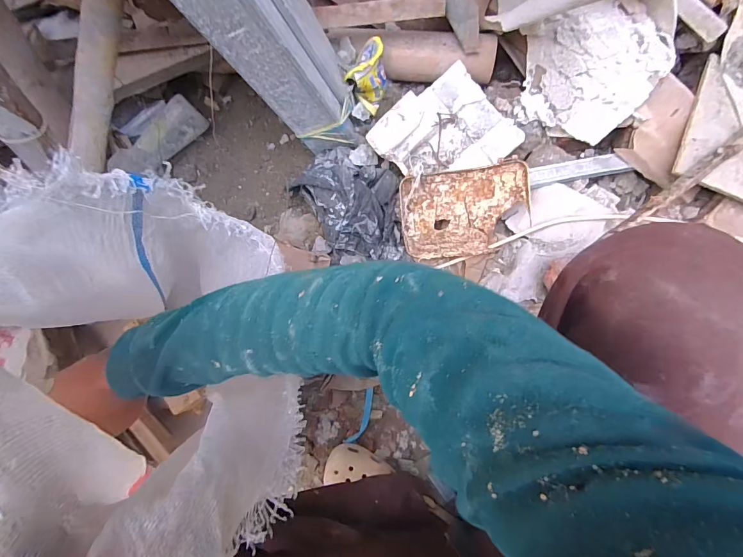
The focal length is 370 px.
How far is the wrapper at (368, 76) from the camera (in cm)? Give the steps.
Opposite edges: (367, 41), (374, 116)
Physical size ≈ 12.0 cm
Size in pixels = √((374 - 367)² + (116 - 41)²) = 75 px
Distance = focal length × physical size / size in pixels = 370 × 12.0 / 75 = 59.2 cm
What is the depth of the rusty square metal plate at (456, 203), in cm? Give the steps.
Opposite edges: (400, 222), (530, 201)
Physical size ≈ 20.7 cm
Size in pixels = √((530 - 400)² + (222 - 201)²) = 132 px
Distance = focal length × physical size / size in pixels = 370 × 20.7 / 132 = 58.0 cm
